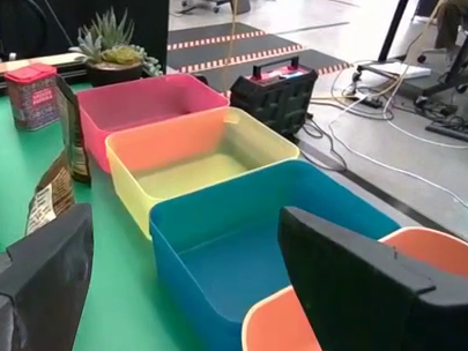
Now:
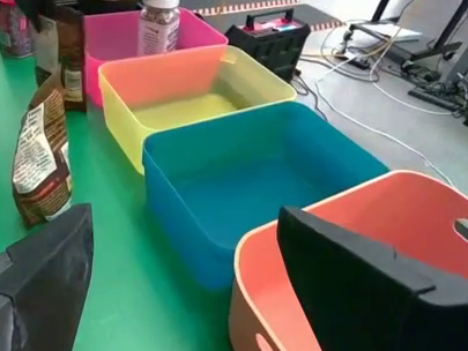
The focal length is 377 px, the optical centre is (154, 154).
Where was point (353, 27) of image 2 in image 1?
[360, 68]
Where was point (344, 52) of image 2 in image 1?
[355, 93]
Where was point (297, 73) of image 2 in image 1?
[309, 116]
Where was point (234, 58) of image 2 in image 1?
[237, 119]
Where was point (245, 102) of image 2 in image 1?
[252, 160]
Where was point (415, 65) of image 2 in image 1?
[428, 100]
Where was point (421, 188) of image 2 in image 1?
[434, 245]
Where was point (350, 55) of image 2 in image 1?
[361, 96]
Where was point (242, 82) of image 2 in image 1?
[246, 141]
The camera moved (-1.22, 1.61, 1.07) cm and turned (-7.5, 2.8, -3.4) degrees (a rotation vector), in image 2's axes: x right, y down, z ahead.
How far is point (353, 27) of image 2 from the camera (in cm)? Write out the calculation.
Same point in image 1: (360, 68)
Lens distortion: small
With the camera's turn undone = (360, 68) rotated by (7.5, -2.8, 3.4) degrees = (350, 29)
Disparity in x = 350 - 353 = -3 px, too small to triangulate
Depth by eye: about 280.6 cm
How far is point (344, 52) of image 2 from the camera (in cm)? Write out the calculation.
Same point in image 1: (355, 93)
Lens distortion: small
With the camera's turn undone = (355, 93) rotated by (7.5, -2.8, 3.4) degrees = (342, 55)
Disparity in y = 55 - 52 = 3 px, too small to triangulate
Depth by eye: about 264.4 cm
